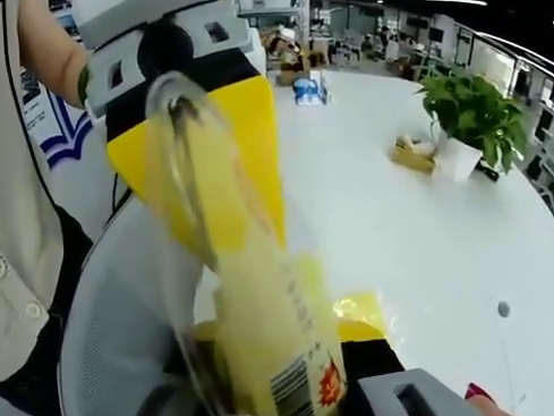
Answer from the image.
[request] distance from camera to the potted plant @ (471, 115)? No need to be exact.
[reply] 40 centimeters, roughly.
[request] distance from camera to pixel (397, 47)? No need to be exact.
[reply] 427 centimeters, roughly.
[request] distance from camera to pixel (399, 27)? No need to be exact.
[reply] 398 centimeters, roughly.
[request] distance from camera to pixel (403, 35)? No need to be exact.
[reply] 405 centimeters, roughly.
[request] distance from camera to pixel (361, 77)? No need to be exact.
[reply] 140 centimeters, roughly.
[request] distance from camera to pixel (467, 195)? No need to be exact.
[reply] 53 centimeters, roughly.
